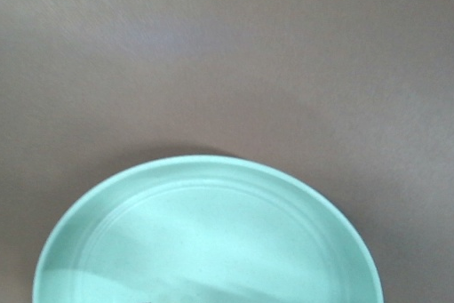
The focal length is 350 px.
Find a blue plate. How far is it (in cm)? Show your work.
Position in the image: (224, 233)
Endpoints: (46, 245), (380, 288)
Apparent size = sqrt((380 - 46)**2 + (288 - 245)**2) = 337 px
True size ~ 18.4 cm
Depth = focal length * true size / apparent size = 350 * 18.4 / 337 = 19.1 cm
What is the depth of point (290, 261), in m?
0.203
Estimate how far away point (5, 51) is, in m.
0.187
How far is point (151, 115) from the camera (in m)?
0.192
